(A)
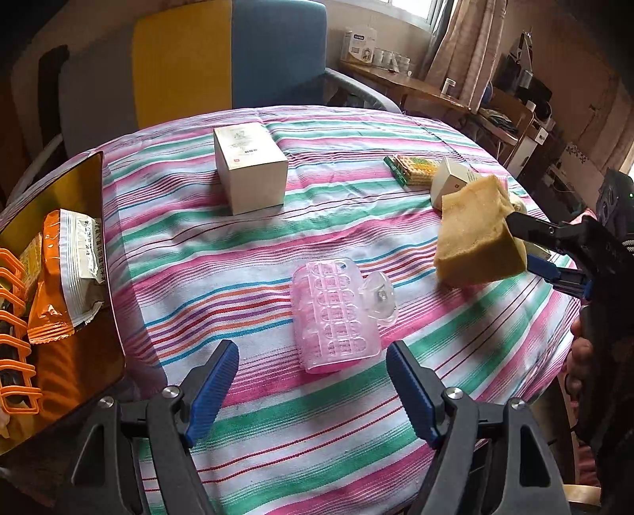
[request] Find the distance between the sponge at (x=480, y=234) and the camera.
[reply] ~5.7 inches
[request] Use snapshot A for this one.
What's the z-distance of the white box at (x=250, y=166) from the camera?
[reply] ~7.0 inches
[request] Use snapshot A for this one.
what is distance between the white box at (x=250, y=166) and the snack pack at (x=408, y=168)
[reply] ~8.0 inches
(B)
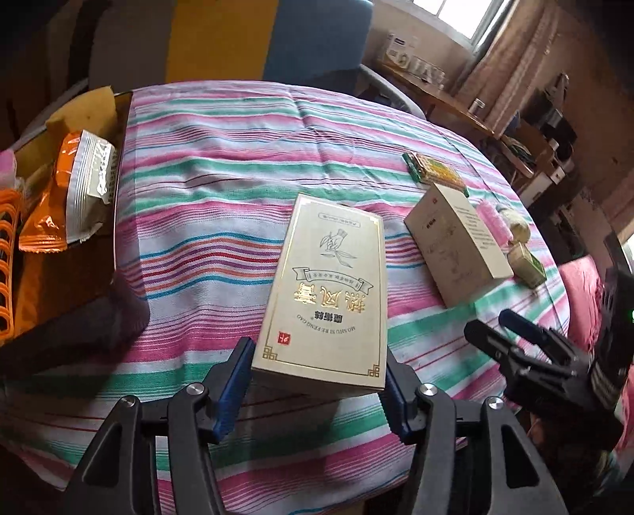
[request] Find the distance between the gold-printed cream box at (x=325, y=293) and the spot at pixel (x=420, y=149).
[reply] ~14.6 inches
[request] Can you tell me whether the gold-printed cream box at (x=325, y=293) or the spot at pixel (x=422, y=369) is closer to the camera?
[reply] the gold-printed cream box at (x=325, y=293)
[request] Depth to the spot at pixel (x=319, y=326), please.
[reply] ~3.6 inches
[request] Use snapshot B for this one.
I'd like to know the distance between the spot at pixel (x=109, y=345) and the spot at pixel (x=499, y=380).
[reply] ~11.6 inches
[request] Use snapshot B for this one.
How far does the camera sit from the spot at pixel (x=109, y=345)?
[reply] ~3.9 inches
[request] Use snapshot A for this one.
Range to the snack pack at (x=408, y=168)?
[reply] ~10.7 inches
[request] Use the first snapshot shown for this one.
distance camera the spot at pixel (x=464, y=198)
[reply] ~6.8 inches
